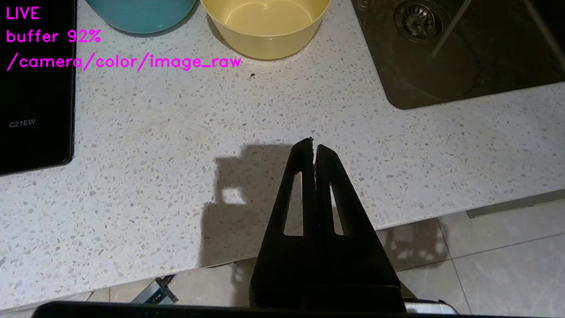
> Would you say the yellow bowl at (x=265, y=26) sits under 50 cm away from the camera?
yes
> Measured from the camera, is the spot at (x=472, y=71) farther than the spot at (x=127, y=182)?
yes
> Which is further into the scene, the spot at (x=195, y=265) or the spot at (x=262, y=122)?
spot at (x=262, y=122)
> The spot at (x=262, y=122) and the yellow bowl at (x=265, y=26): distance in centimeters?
10.6
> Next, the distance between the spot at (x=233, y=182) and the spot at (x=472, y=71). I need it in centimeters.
25.1
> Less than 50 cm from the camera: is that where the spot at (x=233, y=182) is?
yes
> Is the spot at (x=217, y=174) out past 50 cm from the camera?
no
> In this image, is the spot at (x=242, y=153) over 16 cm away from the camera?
yes
